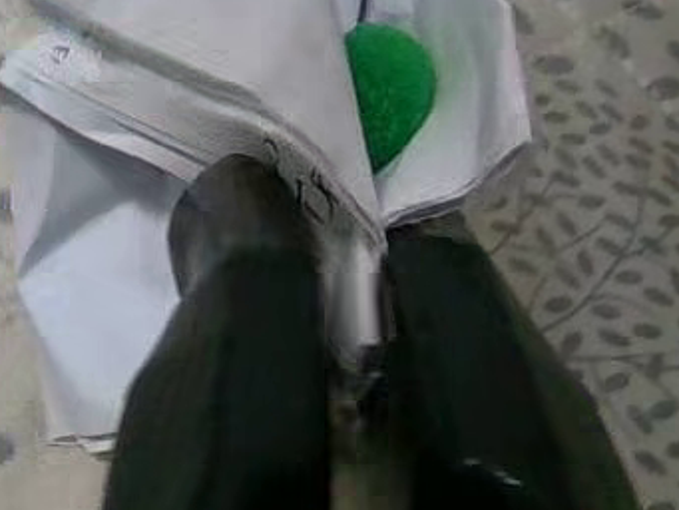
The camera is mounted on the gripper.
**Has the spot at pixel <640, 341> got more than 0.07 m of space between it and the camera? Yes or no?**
yes

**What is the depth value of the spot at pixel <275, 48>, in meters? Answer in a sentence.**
The estimated depth of the spot at pixel <275, 48> from the camera is 0.091 m.

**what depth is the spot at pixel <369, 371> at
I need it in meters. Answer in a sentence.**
From the lens, the spot at pixel <369, 371> is about 0.075 m away.

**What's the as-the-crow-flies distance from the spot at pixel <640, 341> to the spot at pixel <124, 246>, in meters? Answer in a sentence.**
The distance of the spot at pixel <640, 341> from the spot at pixel <124, 246> is about 0.088 m.

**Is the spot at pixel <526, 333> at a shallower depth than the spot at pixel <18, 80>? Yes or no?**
yes

